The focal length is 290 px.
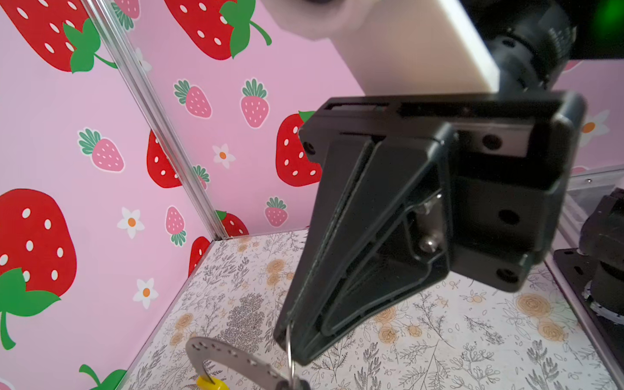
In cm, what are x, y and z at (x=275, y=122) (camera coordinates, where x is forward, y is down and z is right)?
(67.8, -14.9, -8.6)

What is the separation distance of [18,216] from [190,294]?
33.7 cm

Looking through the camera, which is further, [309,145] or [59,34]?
[59,34]

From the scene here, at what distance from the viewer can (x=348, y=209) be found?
107 mm

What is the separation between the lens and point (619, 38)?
157mm

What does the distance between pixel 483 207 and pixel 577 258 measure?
466 millimetres

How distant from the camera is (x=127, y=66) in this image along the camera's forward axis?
65.4 cm

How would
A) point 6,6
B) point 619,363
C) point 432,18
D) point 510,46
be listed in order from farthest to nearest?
point 6,6 > point 619,363 > point 510,46 > point 432,18

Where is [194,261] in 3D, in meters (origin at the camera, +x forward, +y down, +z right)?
(0.767, 0.173, -0.326)

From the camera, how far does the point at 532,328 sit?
0.386 m

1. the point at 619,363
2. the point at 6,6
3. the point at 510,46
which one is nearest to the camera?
the point at 510,46

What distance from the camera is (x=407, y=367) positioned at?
38.2 centimetres

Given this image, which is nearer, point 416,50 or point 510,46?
point 416,50

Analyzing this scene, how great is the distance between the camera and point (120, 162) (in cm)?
61.4

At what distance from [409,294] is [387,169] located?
56mm

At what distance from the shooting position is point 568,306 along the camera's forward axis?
0.398 m

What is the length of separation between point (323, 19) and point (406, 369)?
418 mm

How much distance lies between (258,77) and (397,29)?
58.3 cm

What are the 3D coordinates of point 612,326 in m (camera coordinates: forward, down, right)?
(0.357, 0.149, 0.362)

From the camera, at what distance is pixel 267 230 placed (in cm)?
84.5

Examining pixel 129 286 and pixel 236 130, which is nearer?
pixel 129 286

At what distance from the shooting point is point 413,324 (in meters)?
0.434

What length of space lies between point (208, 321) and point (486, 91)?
23.19 inches
